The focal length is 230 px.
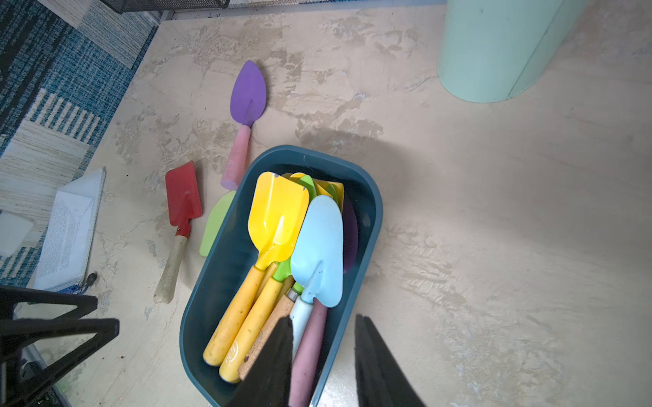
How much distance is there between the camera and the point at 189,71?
1.597ft

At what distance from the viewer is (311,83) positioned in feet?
1.174

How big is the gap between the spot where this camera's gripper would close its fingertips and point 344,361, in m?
0.189

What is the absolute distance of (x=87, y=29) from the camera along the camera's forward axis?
0.527 m

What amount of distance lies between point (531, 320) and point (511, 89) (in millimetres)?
212

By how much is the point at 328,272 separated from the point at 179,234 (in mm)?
265

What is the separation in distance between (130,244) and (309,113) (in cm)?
38.7

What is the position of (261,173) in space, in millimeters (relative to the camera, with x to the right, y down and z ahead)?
(-73, -32, 281)

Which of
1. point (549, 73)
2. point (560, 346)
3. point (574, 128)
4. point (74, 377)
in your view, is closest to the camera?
point (560, 346)

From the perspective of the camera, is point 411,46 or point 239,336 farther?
point 411,46

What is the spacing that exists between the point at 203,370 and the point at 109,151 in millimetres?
532

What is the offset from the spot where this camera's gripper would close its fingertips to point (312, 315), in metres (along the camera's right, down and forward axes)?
(-0.010, 0.059, 0.140)

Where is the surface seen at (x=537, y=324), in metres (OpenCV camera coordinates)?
(0.189, 0.101, 0.200)

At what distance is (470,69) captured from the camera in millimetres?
234

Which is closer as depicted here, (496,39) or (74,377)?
(496,39)

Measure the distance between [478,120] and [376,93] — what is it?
0.127 metres

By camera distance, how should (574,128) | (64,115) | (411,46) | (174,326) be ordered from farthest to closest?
(64,115)
(174,326)
(411,46)
(574,128)

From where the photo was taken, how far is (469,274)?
22.6 centimetres

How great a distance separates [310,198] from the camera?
24.4 cm

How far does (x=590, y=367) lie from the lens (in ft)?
0.602

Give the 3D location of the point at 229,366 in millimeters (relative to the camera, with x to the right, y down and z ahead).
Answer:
(-93, 155, 230)

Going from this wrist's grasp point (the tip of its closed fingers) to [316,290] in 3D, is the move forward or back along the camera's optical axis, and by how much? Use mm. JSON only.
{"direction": "forward", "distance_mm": 125}

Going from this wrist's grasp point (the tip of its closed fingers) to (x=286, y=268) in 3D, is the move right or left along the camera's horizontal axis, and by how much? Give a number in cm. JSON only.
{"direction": "left", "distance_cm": 3.9}

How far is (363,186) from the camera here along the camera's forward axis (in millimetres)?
240

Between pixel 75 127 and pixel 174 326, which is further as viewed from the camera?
pixel 75 127

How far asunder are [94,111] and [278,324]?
779 mm

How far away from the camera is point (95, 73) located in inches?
21.92
